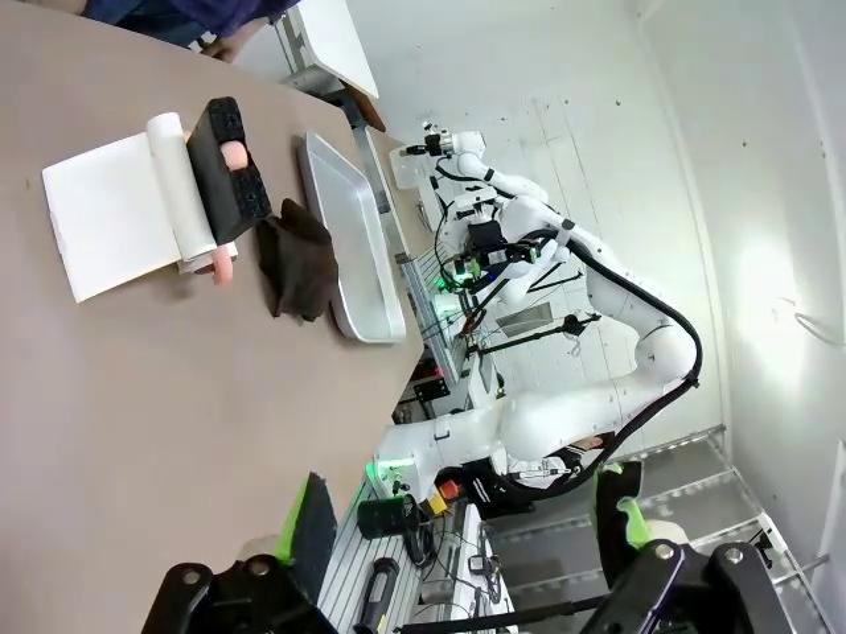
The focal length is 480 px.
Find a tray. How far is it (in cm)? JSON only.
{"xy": [365, 300], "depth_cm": 84.5}
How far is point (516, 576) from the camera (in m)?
3.318
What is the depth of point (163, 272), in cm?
37.0
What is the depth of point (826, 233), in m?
1.766
